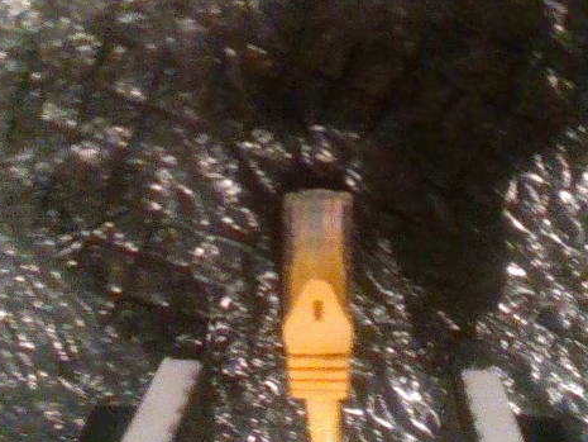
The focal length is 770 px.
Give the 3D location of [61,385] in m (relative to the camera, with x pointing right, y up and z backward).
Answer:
(-0.044, -0.031, -0.151)

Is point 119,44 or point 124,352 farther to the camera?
point 124,352

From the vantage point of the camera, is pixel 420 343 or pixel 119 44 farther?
pixel 420 343

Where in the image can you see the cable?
[319, 327]

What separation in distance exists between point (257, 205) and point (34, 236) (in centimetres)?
4.0

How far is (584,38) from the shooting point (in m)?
0.124

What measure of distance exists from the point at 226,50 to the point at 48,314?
0.196ft

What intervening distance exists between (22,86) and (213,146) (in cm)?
3.2

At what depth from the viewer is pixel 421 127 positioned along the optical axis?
130mm

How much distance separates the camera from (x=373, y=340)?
14.7 centimetres

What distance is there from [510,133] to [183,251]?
61mm

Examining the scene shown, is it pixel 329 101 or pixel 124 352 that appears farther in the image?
pixel 124 352

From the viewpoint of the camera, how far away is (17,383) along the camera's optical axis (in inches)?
5.96

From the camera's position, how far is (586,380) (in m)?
0.151

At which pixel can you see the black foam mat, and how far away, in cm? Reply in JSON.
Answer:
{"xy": [73, 136], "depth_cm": 13.2}

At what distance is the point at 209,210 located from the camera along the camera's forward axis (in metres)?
0.137

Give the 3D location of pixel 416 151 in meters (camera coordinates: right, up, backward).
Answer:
(0.021, 0.012, -0.131)

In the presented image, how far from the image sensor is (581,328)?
0.478 feet

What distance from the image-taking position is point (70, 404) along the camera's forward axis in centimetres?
15.3
